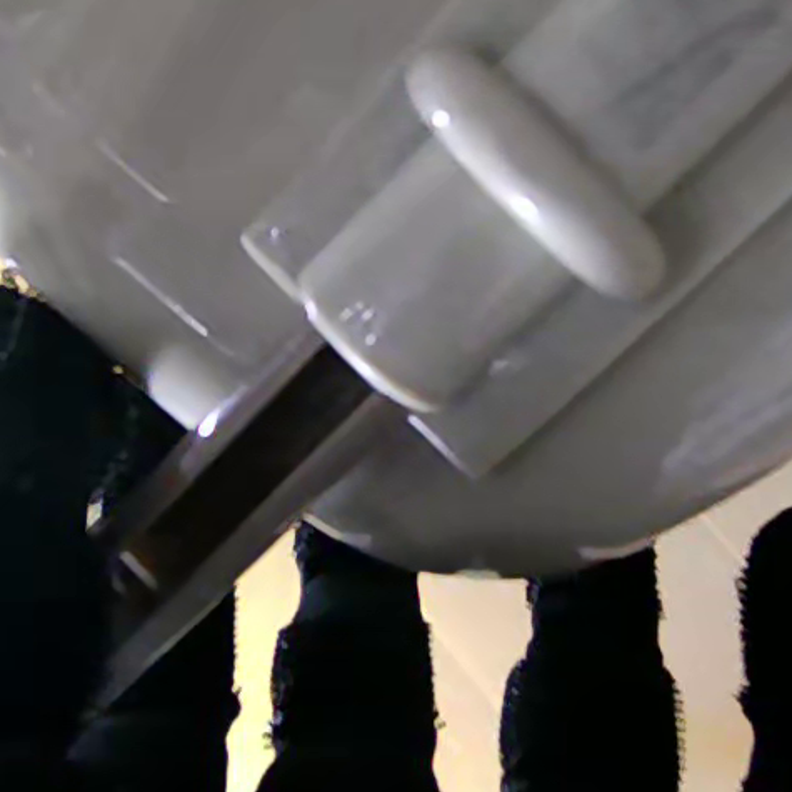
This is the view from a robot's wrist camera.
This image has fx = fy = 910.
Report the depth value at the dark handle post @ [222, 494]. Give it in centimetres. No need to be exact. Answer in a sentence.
Along the camera's viewing axis, the dark handle post @ [222, 494] is 8 cm out.
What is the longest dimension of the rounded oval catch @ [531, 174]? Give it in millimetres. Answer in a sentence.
Lengthwise, the rounded oval catch @ [531, 174] comes in at around 24 mm.
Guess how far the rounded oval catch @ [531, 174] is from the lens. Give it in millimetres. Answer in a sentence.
Seen from the camera, the rounded oval catch @ [531, 174] lies at a depth of 63 mm.
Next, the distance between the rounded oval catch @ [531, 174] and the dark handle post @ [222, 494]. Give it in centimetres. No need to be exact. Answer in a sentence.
In the real scene, the rounded oval catch @ [531, 174] and the dark handle post @ [222, 494] are separated by 4 cm, point to point.
